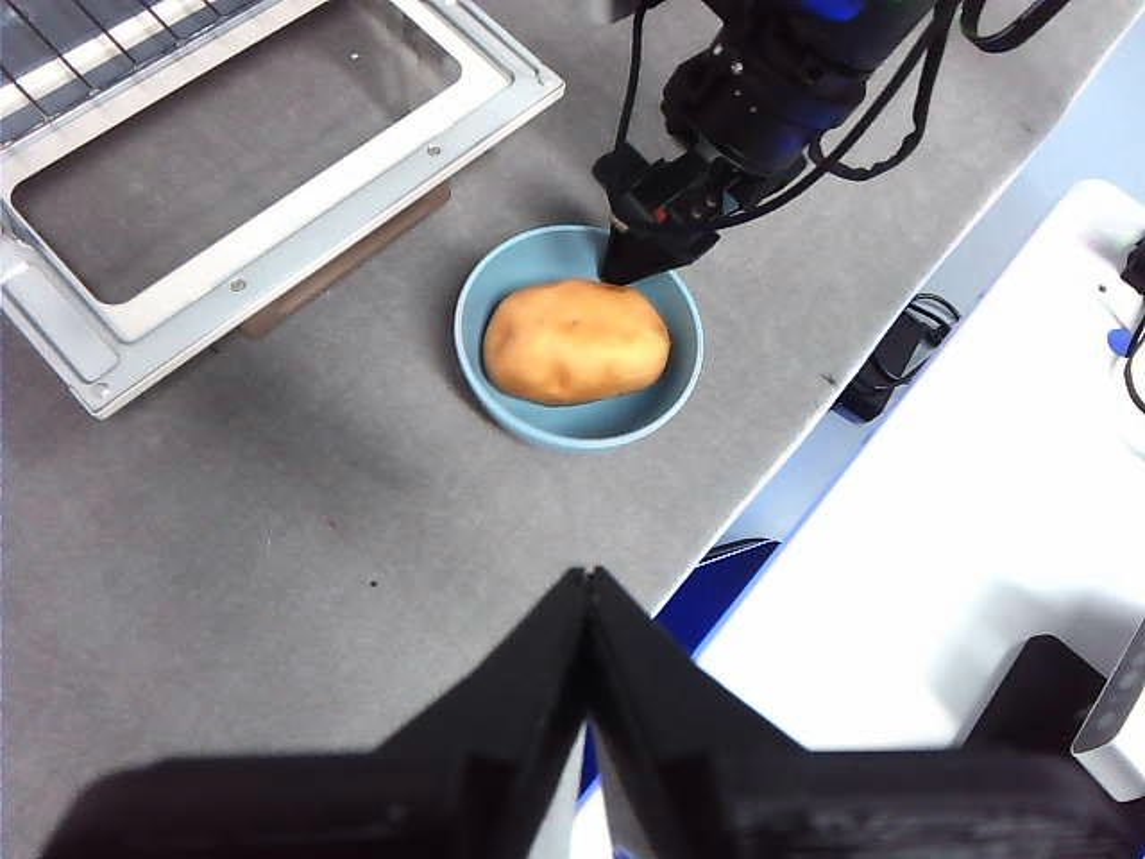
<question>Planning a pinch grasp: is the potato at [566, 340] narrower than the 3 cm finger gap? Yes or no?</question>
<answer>no</answer>
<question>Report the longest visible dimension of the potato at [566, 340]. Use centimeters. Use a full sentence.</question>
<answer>The real-world length of the potato at [566, 340] comes to approximately 9.2 cm.</answer>
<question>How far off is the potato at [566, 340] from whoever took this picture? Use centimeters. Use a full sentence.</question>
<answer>The camera sees the potato at [566, 340] at a depth of 38.9 cm.</answer>
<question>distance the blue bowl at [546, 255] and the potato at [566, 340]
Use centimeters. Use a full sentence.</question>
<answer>As the crow flies, the blue bowl at [546, 255] to the potato at [566, 340] is 5.9 cm.</answer>
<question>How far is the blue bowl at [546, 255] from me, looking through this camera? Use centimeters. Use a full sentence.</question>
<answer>The blue bowl at [546, 255] sits 42.1 cm from the camera.</answer>
